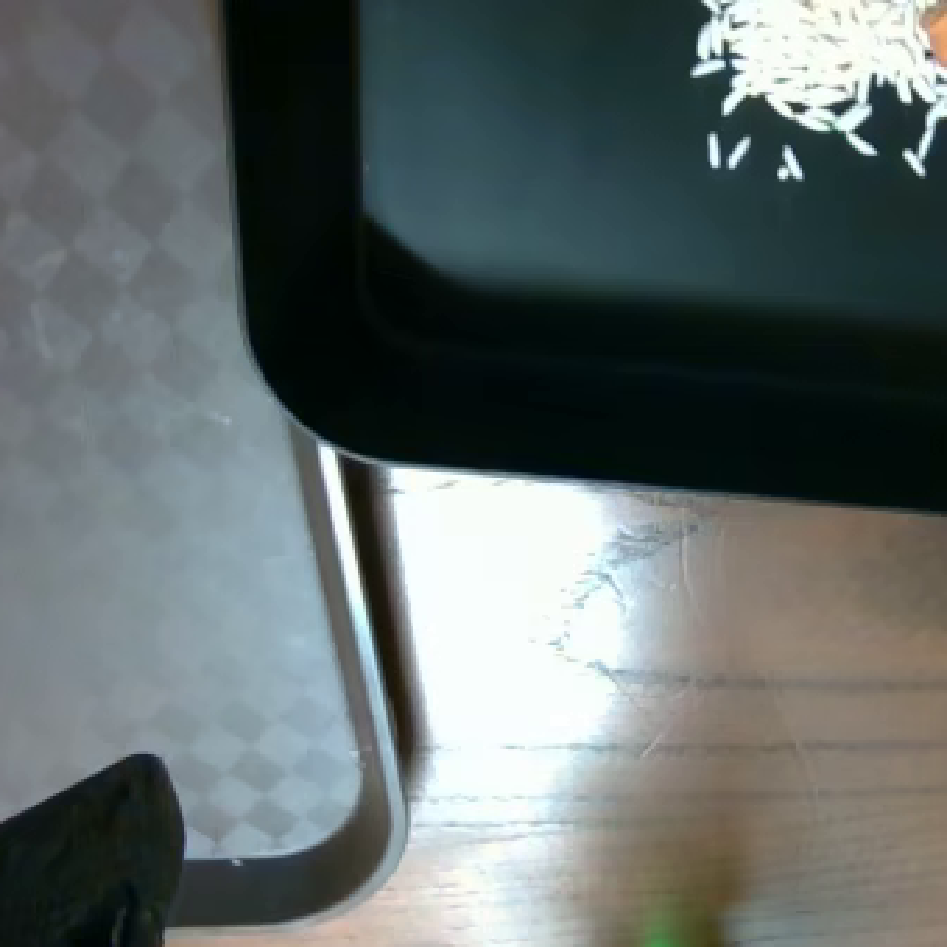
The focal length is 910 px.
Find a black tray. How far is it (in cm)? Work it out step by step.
Location: (551, 303)
Edge pixels: (849, 500), (885, 96)
Span in the image = sqrt((885 - 849)**2 + (500 - 96)**2) = 406 px
Actual span ~ 7.7 cm
Depth = focal length * actual span / span in the image = 910 * 7.7 / 406 = 17.3 cm
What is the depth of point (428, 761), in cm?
24.9
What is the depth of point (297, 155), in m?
0.16
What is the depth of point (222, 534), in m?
0.21
